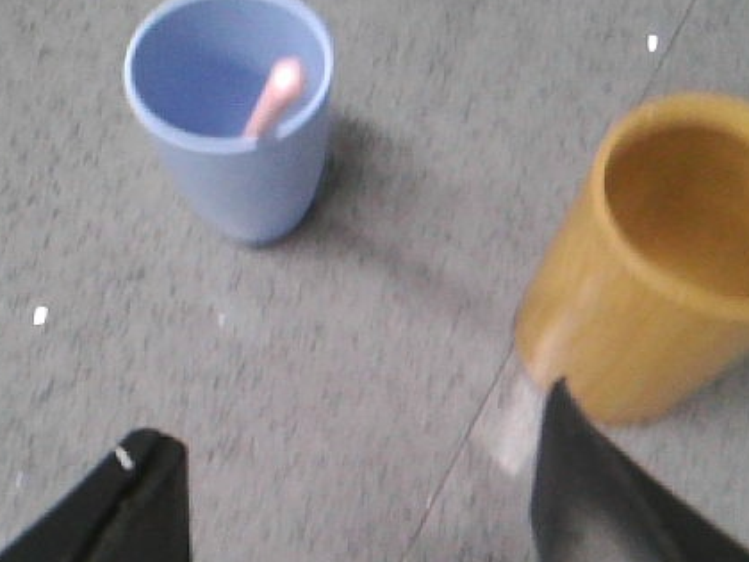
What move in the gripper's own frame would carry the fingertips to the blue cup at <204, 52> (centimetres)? Left: 6.1 centimetres / up: 1.8 centimetres / forward: 27.0 centimetres
